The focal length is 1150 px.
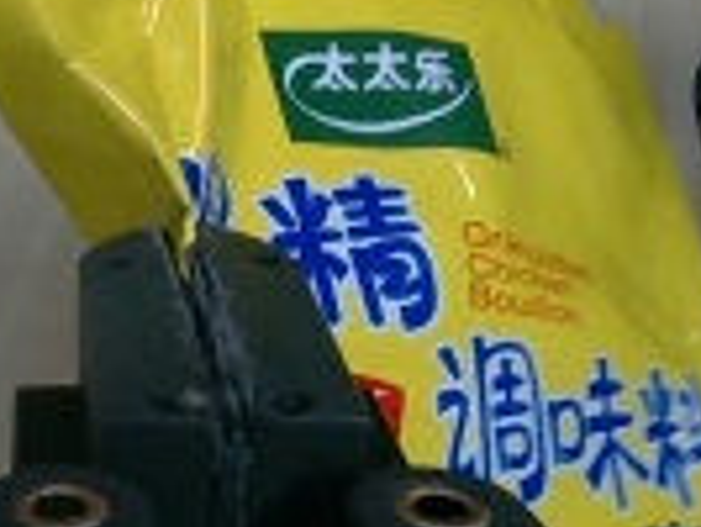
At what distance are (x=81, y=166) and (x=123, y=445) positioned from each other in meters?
0.059

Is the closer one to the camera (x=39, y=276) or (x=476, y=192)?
(x=476, y=192)

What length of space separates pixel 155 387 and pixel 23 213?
132mm

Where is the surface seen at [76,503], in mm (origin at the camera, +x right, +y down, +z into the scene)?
(-17, 15, 71)

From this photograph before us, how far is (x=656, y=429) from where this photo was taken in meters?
0.155

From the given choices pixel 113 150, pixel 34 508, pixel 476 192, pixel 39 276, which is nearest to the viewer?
pixel 34 508

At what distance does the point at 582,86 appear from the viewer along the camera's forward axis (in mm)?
183

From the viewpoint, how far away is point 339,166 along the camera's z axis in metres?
0.136

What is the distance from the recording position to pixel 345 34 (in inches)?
5.82

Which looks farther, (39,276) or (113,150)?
(39,276)

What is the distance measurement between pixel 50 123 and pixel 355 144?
3.6cm

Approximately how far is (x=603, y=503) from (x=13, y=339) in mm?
99

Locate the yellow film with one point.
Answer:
(461,223)

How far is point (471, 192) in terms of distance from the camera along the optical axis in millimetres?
145

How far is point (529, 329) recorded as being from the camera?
0.469ft

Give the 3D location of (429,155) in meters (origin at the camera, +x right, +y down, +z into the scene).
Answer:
(0.009, -0.013, 0.144)

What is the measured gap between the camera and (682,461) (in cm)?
15.7

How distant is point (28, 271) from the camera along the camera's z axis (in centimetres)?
19.8
